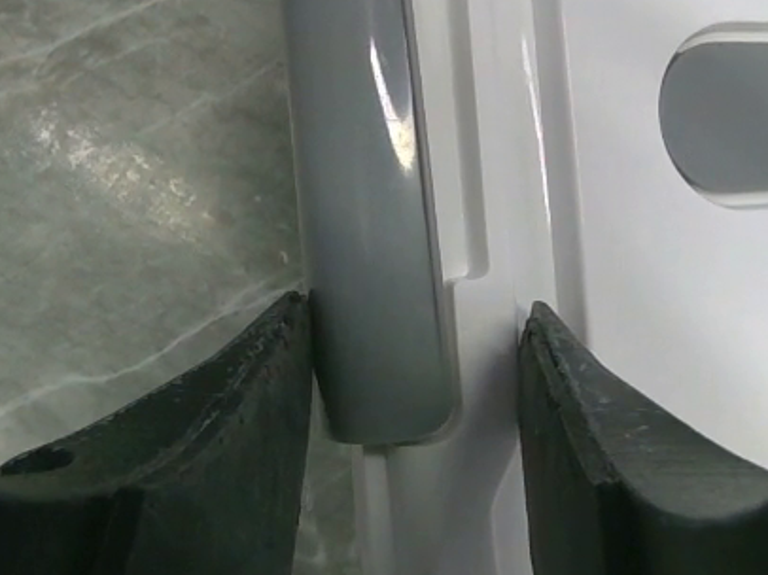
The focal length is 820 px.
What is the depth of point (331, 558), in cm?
28.3
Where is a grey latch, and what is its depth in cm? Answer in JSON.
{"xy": [388, 384], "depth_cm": 13.4}
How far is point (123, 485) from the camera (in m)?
0.064
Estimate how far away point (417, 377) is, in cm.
13.5
